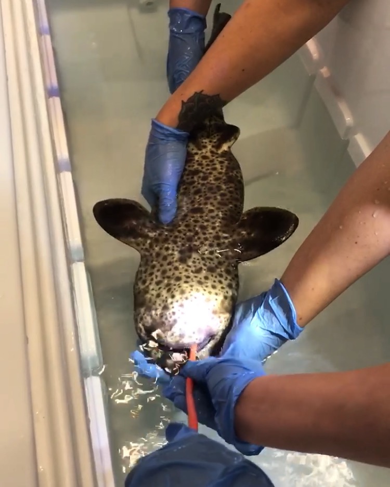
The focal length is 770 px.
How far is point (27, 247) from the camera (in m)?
0.913
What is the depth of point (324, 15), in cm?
111.9
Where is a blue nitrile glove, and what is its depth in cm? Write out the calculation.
Location: (249, 330)
Endpoints: (141, 374), (294, 310)
Size in the image = √((294 - 141)² + (374 - 310)²) = 166 px
Actual size ≈ 21.9 cm
Depth = focal length × actual size / size in the image = 770 × 21.9 / 166 = 101.6 cm
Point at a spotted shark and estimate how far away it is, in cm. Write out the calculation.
Location: (194, 247)
Endpoints: (165, 369), (228, 15)
Size in the image = √((228 - 165)² + (369 - 15)²) = 360 px
Actual size ≈ 49.8 cm
Depth = focal length × actual size / size in the image = 770 × 49.8 / 360 = 106.5 cm
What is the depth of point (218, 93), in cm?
113.8
